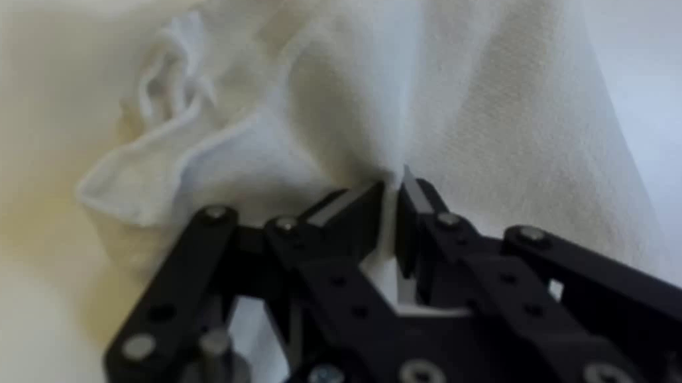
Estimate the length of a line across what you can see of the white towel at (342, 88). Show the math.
Real span ≈ 15.7 cm
Edge pixels: (132, 90), (604, 87)
Span in the image = √((604 − 132)² + (90 − 87)²) = 472 px
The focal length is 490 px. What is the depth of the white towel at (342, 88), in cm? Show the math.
Depth = focal length × real span / span in the image = 490 × 15.7 / 472 = 16.3 cm
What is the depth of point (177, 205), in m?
0.146
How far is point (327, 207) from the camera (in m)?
0.138
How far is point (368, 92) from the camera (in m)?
0.148
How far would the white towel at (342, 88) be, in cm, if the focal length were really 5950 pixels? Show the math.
Depth = focal length × real span / span in the image = 5950 × 15.7 / 472 = 197.9 cm
